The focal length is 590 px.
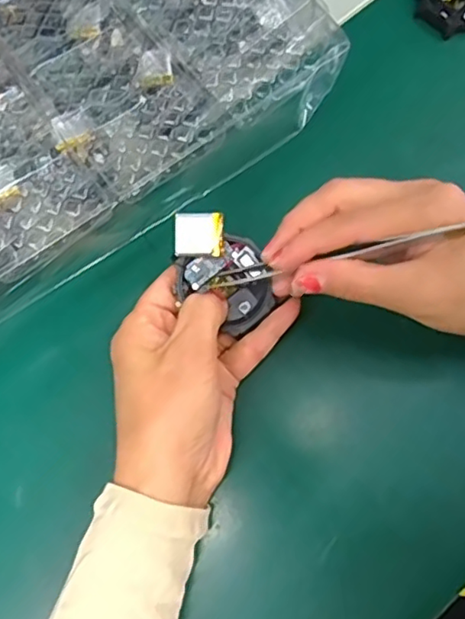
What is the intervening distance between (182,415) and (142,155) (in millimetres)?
135

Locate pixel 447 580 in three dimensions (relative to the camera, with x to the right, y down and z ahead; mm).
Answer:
(105, 133, 293)

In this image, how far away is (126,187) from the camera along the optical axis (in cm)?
29.5

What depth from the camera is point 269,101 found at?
11.94 inches

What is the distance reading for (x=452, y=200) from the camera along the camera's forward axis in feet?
0.82

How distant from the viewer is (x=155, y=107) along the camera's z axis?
315 mm

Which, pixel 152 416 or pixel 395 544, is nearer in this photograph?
pixel 152 416

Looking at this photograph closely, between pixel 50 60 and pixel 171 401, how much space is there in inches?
8.35

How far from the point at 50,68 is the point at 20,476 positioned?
224 mm

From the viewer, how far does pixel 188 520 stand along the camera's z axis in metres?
0.25

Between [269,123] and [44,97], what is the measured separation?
128 millimetres

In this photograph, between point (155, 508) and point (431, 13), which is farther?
point (431, 13)

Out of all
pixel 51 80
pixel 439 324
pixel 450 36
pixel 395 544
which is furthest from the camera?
pixel 450 36

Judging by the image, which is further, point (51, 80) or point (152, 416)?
point (51, 80)

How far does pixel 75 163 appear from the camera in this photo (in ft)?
1.02

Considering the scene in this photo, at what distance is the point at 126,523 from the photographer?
247 mm

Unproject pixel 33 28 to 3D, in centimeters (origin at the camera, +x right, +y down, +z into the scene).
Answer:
(-11.6, -16.4, 34.6)

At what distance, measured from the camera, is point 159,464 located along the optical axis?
0.814 ft

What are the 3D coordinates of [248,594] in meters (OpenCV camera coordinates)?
(0.008, 0.139, 0.291)

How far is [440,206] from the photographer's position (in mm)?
248

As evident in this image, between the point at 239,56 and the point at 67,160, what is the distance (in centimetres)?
10.6

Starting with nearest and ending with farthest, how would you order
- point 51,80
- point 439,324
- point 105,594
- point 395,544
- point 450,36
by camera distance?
1. point 105,594
2. point 439,324
3. point 395,544
4. point 51,80
5. point 450,36

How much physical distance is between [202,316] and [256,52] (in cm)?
15.0
